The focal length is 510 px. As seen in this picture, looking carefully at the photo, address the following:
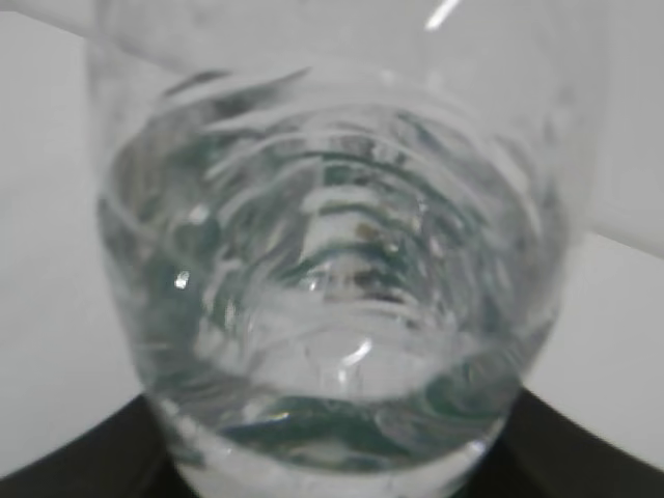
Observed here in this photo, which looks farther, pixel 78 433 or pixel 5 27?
pixel 5 27

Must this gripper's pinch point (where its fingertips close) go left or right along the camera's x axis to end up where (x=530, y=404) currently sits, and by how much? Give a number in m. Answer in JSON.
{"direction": "right", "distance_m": 0.033}

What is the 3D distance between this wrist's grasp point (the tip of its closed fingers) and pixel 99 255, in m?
0.370

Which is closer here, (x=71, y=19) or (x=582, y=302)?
(x=582, y=302)

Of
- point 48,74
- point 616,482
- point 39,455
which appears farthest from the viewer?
point 48,74

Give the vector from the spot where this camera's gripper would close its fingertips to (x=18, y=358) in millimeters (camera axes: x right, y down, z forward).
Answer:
(-218, 63, 235)

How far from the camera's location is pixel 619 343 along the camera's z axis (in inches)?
16.76

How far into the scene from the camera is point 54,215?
0.465 meters

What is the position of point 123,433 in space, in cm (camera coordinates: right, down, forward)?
(-3.0, 2.9, 7.3)

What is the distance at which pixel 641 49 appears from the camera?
423mm

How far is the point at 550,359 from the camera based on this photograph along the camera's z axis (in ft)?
1.333

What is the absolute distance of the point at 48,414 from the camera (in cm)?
32.9

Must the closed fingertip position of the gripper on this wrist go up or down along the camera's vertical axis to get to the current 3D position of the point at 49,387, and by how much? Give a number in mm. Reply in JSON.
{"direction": "down", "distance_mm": 79}

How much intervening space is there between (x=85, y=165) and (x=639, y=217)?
561 mm

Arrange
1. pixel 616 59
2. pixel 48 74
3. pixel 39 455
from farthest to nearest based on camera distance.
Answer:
1. pixel 48 74
2. pixel 616 59
3. pixel 39 455

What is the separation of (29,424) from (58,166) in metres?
0.283

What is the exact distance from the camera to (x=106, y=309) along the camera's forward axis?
15.55 inches

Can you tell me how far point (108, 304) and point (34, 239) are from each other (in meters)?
0.104

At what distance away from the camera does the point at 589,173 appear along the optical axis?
50.1 centimetres

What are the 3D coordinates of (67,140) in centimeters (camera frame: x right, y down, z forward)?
(-28.6, -9.7, 55.1)

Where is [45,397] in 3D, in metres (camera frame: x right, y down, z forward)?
(-0.190, 0.110, 0.337)

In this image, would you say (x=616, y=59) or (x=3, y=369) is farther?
(x=616, y=59)

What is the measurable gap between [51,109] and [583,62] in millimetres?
560

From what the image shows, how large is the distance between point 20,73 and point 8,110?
0.314 ft

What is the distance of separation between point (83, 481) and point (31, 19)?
0.894 m

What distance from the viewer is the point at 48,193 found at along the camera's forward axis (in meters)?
0.486

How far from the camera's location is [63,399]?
0.338 m
